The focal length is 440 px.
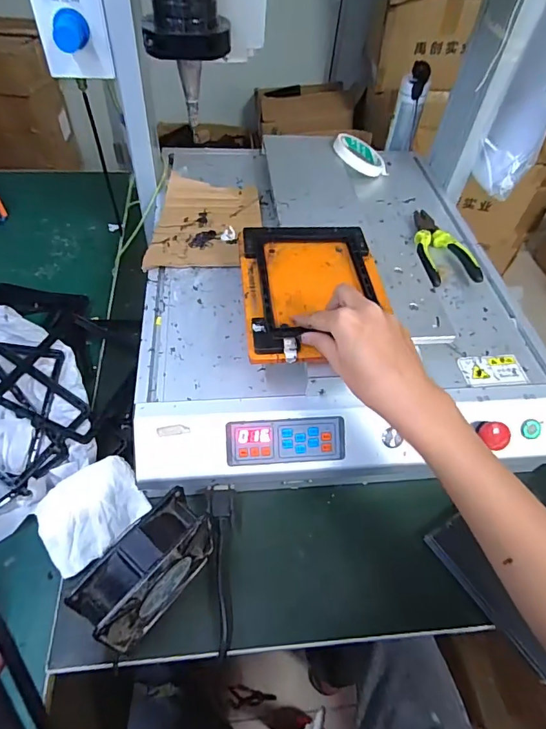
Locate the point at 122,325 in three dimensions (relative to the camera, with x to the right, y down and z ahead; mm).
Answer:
(-227, -58, 651)

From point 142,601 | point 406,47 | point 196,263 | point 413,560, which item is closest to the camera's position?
point 142,601

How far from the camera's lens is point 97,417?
1.722 ft

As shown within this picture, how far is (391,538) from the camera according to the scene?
48.4 centimetres

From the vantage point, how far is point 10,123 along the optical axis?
5.362 ft

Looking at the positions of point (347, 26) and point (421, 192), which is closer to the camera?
point (421, 192)

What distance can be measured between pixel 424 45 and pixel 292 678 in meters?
1.956

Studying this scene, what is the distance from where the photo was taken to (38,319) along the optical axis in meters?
0.601

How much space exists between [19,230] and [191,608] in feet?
2.315

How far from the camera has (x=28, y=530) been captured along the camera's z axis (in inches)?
18.34

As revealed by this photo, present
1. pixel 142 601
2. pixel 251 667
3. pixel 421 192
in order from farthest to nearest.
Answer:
pixel 251 667 > pixel 421 192 > pixel 142 601

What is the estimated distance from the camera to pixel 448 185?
70.7cm

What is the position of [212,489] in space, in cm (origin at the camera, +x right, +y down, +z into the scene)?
(-6.6, 13.6, 47.3)

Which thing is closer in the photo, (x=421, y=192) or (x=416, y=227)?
(x=416, y=227)

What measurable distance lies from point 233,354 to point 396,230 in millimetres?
330

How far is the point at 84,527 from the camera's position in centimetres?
44.6

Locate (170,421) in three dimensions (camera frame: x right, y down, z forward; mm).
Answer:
(-99, 56, 422)

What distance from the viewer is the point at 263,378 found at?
1.496 ft

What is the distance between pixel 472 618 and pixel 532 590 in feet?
0.531

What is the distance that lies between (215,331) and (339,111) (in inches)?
74.21

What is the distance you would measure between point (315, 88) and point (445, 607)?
2150mm

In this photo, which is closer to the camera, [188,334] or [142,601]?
[142,601]

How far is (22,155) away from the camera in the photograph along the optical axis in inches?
65.99
